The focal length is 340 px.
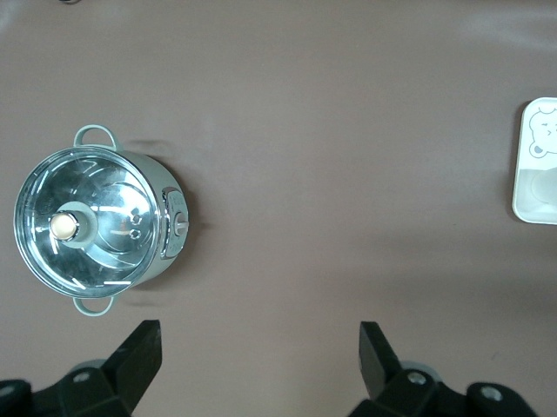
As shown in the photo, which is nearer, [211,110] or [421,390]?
[421,390]

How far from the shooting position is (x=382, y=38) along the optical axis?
60.7 cm

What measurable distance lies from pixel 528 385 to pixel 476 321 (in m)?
0.15

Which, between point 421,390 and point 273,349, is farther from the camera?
point 273,349

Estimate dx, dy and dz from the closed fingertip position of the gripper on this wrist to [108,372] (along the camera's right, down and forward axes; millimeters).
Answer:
(-50, -7, -48)

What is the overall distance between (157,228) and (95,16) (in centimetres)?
45.0

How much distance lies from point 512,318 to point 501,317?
0.02m

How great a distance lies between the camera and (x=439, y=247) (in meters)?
0.62

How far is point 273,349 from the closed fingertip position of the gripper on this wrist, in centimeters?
52.9

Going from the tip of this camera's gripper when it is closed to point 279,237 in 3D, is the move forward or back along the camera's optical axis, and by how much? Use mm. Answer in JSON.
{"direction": "forward", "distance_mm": 476}

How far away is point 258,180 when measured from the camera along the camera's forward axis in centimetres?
63.7

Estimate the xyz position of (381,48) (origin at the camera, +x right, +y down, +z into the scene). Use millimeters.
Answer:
(182, -298, 608)

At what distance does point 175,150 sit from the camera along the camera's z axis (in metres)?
0.65

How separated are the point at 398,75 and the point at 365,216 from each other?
0.26 meters

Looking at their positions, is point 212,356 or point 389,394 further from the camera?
point 212,356

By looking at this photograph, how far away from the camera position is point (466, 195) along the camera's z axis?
611 mm

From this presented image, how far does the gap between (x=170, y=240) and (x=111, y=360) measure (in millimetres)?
458

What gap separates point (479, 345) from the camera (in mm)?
622

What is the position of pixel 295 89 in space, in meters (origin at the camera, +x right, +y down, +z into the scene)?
(0.026, -0.227, 0.623)

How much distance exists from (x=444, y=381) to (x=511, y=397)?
64.3cm

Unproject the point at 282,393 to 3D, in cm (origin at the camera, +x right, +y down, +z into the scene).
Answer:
(0.2, 35.4, 65.5)

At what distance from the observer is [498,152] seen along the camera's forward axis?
0.60m

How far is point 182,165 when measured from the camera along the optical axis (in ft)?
2.12

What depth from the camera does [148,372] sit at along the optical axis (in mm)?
137

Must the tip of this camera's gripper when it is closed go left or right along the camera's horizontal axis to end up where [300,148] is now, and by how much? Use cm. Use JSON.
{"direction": "right", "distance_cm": 4.6}
